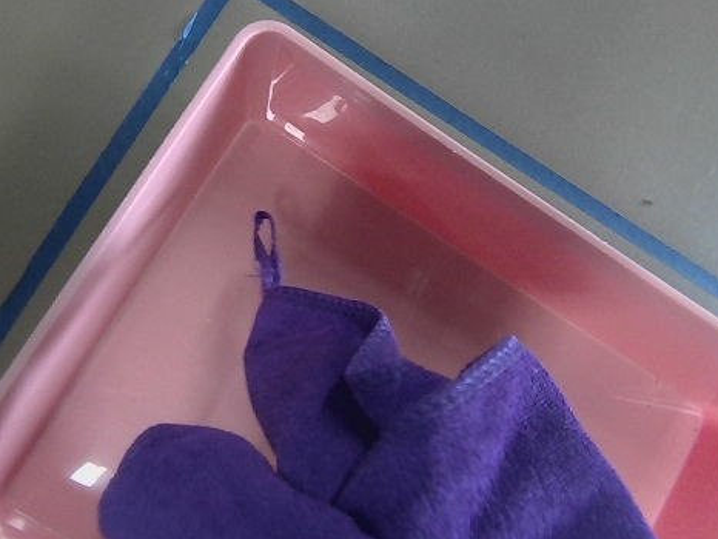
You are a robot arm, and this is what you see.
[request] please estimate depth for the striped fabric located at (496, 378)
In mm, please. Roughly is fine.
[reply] The camera can't see the striped fabric from here.
[request] Need to know how much deeper point (555, 110) is than the purple cloth located at (436, 492). In mm, please. Roughly is fine.
[reply] Seen from the camera, point (555, 110) lies further off than the purple cloth located at (436, 492) by about 219mm.
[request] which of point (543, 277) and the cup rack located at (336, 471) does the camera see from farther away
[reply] This image doesn't seem to have a cup rack in it.
[request] How far off is point (168, 391) from whoever took this picture in mm? Roughly is fine.
[reply] The estimated depth of point (168, 391) from the camera is 348mm.
